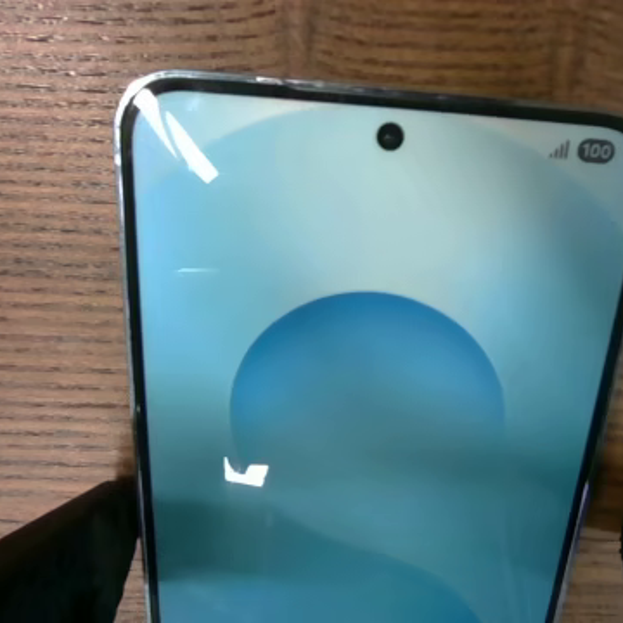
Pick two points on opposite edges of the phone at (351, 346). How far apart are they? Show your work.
True size ≈ 7.5 cm
Edges: (130, 346), (620, 346)
Size in pixels = 620 − 130 = 490 px
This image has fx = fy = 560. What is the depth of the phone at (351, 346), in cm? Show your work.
Distance = focal length × true size ÷ size in pixels = 560 × 7.5 ÷ 490 = 8.6 cm
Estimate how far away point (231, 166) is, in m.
0.07
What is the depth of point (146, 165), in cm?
7.5
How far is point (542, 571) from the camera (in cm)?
9.8
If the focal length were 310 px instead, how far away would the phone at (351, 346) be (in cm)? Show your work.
Distance = focal length × true size ÷ size in pixels = 310 × 7.5 ÷ 490 = 4.7 cm
